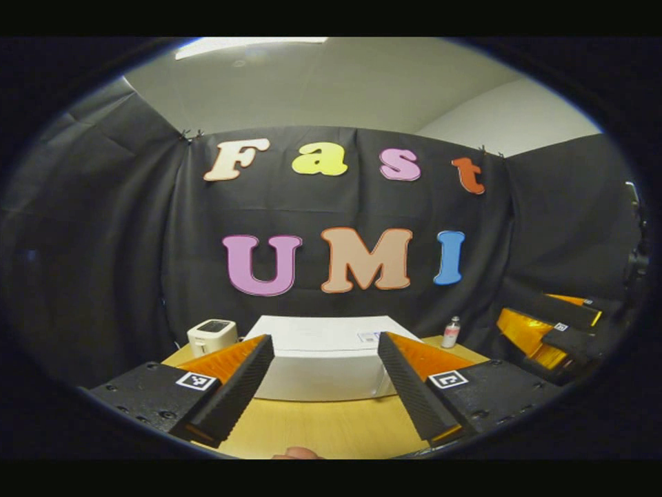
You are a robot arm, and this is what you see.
(1) camera distance: the spot at (183, 357) less than the spot at (337, 121)? Reply YES or NO.
Solution: YES
(2) Does the spot at (434, 292) lie farther from the camera than the spot at (199, 381)? Reply YES or NO.
Solution: YES
(3) So how far away from us is the spot at (160, 181) in this picture? (in mm)
Solution: 675 mm
